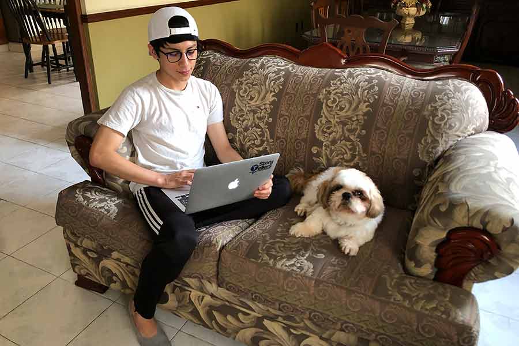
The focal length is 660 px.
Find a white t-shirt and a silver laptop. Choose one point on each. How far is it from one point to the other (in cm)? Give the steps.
White t-shirt: pixel (165, 123), depth ≈ 229.1 cm
Silver laptop: pixel (223, 183), depth ≈ 212.3 cm
Gap in the image plane ≈ 29.3 cm
Depth gap = 229.1 - 212.3 = 16.8 cm
Straight-line distance = √(gap in the image plane² + depth gap²) = √(29.3² + 16.8²) = 33.8 cm
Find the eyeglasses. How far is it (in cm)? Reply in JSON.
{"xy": [179, 55], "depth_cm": 223.0}
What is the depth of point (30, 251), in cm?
277.4
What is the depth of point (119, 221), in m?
2.275
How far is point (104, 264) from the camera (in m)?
2.397
